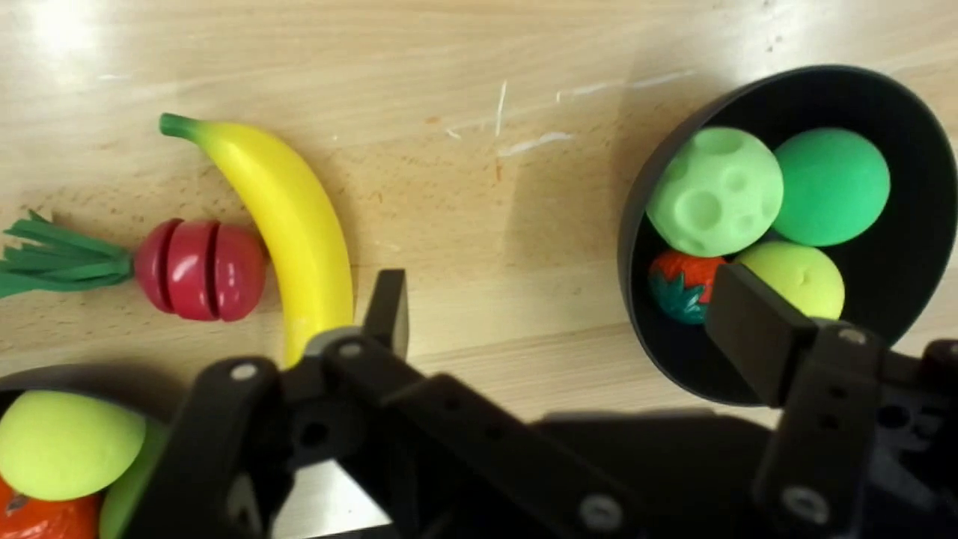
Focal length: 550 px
What distance is there between the yellow-green fruit near column 797, row 278 and the yellow banana near column 299, row 225 (cm)? Number only.
25.1
Planning a pinch grasp on the cratered pale-green ball near column 715, row 192: how wide is it (cm)? Number only.
5.7
What's the distance between the green ball near column 831, row 188 and the strawberry near column 683, row 284 (cm)? Number only.
8.2
Need depth of the strawberry from the camera. Give it in cm. Number only.
29.3
